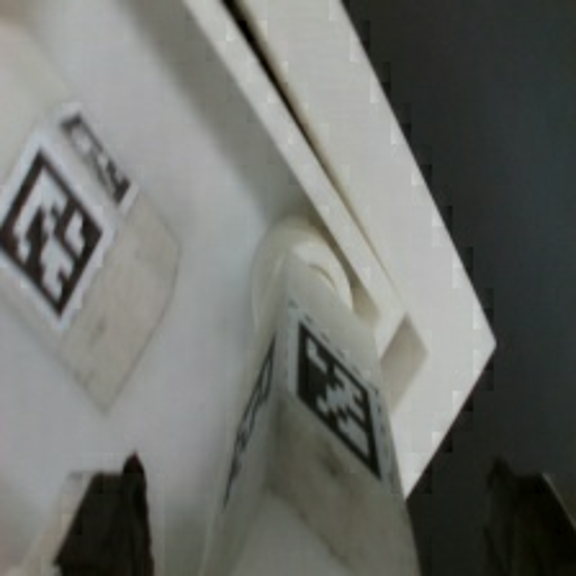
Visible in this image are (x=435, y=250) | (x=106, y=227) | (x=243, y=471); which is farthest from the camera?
(x=435, y=250)

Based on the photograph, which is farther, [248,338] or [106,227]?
[248,338]

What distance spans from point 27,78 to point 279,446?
10.0 cm

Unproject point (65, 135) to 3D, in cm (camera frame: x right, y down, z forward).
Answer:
(-6.5, -2.4, 11.8)

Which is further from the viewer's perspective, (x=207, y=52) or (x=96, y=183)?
(x=207, y=52)

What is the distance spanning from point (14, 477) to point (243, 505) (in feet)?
0.43

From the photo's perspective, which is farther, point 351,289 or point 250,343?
point 250,343

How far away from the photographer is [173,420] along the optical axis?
0.16m

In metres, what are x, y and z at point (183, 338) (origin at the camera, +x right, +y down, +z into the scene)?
(-0.042, 0.012, 0.159)

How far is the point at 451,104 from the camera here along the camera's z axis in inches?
6.45

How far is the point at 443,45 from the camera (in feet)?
0.52

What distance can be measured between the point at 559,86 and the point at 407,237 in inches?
3.51

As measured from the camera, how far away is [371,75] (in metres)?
0.13

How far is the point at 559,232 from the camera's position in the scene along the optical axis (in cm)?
18.3

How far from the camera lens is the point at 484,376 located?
189 mm

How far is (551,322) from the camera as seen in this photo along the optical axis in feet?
0.62

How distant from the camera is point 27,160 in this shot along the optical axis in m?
0.11

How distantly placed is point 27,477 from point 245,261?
9.6 cm

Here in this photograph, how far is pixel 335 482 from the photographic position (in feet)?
0.24

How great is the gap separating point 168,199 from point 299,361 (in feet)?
0.27

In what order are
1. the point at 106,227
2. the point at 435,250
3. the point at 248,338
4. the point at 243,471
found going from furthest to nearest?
the point at 248,338 > the point at 435,250 > the point at 106,227 > the point at 243,471

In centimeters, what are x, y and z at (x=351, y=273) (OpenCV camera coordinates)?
(2.1, -0.2, 14.3)

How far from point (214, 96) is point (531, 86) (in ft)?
0.42
